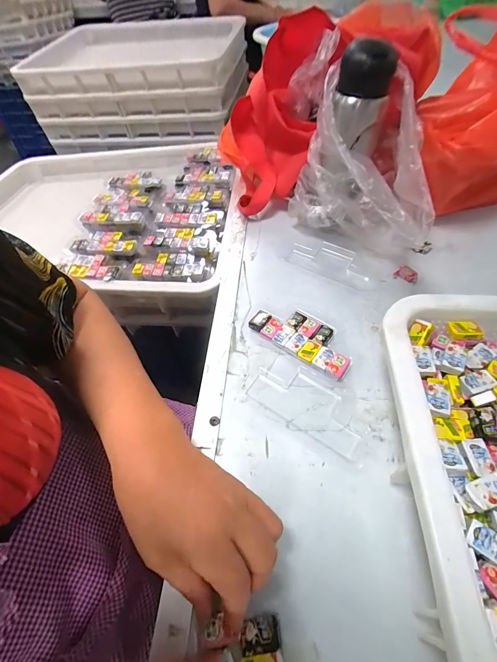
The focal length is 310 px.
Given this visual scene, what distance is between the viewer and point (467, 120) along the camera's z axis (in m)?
0.382

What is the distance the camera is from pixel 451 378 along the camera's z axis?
0.263 m

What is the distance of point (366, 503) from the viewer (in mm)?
257

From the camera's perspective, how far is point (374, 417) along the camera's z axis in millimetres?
300

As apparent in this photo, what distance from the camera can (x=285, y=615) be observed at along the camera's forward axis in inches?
8.55

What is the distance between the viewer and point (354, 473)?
272 mm

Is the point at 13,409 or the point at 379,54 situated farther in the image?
the point at 379,54

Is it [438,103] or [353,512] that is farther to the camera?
[438,103]

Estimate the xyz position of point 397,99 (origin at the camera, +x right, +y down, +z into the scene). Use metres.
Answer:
(0.168, -0.262, 0.353)

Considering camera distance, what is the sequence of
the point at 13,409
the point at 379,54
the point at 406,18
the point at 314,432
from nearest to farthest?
the point at 13,409 → the point at 314,432 → the point at 379,54 → the point at 406,18

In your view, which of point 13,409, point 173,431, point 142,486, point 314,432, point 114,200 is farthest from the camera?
point 114,200

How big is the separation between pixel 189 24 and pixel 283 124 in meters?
0.928

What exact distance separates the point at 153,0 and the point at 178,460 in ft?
6.574

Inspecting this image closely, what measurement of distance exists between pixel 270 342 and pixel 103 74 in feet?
3.075

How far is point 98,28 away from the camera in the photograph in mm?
1063

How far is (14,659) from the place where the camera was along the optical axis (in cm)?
20.3

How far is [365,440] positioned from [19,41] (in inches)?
83.84

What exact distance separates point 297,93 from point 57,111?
829 millimetres

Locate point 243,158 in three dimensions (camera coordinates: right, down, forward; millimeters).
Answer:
(-9, -275, 498)

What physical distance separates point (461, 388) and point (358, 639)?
19.6 cm

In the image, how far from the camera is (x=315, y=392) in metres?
0.320

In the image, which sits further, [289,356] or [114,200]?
[114,200]

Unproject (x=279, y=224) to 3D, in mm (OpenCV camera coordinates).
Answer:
(48, -167, 489)
